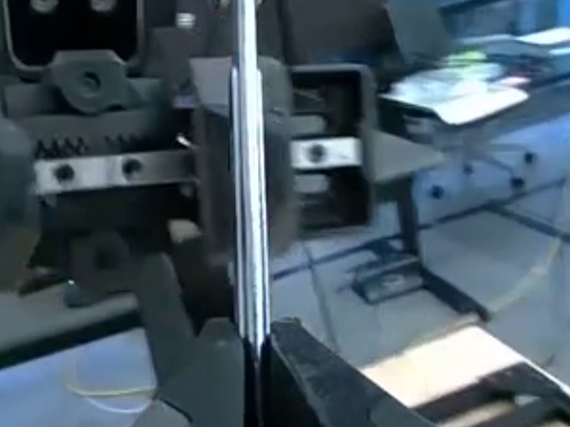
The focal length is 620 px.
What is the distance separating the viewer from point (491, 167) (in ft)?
11.489

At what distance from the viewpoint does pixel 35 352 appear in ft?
2.723

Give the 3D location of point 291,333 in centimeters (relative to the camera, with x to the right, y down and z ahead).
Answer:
(0.1, 1.9, 9.7)

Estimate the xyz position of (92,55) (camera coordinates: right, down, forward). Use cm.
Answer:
(-6.0, -4.9, 18.5)

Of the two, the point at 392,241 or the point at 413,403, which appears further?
the point at 392,241

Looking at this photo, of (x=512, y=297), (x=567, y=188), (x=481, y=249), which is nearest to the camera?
(x=512, y=297)

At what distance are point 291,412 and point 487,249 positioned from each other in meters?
2.804

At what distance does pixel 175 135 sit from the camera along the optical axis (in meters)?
0.185

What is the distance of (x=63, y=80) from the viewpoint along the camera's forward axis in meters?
0.174

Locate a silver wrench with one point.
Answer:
(238,124)

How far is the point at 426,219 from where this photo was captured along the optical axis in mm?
3120

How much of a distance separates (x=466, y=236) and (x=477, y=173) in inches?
26.65

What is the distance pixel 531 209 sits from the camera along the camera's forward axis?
299.8 centimetres

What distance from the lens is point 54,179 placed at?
16.6cm

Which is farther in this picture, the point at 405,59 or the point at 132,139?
the point at 405,59

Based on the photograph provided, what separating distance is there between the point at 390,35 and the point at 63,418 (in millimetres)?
2002

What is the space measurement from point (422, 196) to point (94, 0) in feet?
10.758

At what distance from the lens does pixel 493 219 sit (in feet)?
9.794
